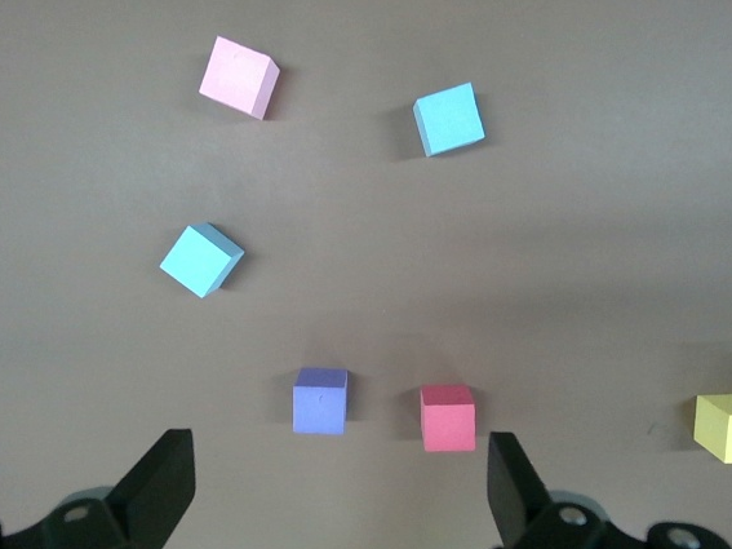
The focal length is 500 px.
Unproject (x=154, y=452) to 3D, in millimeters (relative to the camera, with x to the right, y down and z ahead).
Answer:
(-57, 48, 135)

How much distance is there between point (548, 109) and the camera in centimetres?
58.6

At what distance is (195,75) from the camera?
1.937ft

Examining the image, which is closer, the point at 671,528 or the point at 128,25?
the point at 671,528

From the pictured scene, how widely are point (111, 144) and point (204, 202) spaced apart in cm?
13.1

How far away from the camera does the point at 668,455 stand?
2.159 feet

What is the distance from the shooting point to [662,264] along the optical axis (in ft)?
2.016

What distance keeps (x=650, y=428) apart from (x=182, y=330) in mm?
624

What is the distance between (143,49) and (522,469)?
24.95 inches

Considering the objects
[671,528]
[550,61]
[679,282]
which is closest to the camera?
[671,528]

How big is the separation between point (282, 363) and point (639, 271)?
466 millimetres

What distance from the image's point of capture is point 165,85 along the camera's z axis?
593mm

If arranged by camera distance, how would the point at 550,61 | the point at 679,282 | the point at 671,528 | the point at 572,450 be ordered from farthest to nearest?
the point at 572,450
the point at 679,282
the point at 550,61
the point at 671,528

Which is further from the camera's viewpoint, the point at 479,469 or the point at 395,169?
the point at 479,469

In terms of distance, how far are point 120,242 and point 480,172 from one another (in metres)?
0.454

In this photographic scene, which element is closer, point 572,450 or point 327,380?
point 327,380

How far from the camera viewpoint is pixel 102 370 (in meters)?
0.655

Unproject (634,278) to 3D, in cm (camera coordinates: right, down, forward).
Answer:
(33.6, 0.5, 61.8)

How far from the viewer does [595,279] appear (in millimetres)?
620

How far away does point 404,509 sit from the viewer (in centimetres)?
68.0

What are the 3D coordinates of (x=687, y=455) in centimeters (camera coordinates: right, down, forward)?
(42.9, 24.1, 65.7)

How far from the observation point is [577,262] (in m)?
0.617

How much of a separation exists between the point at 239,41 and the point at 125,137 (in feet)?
0.588
